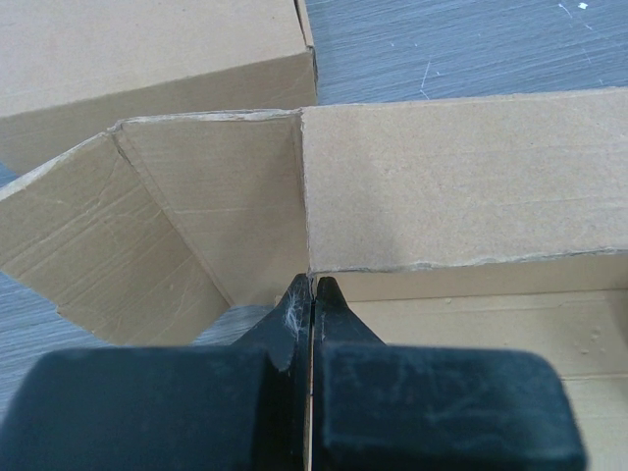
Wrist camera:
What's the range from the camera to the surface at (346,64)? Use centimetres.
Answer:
Approx. 34.0 centimetres
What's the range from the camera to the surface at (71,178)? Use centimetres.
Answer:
Approx. 13.6 centimetres
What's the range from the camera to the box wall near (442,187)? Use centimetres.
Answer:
Approx. 11.1 centimetres
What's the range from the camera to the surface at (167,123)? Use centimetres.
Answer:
Approx. 13.7 centimetres
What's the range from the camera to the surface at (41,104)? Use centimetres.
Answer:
Approx. 26.5 centimetres
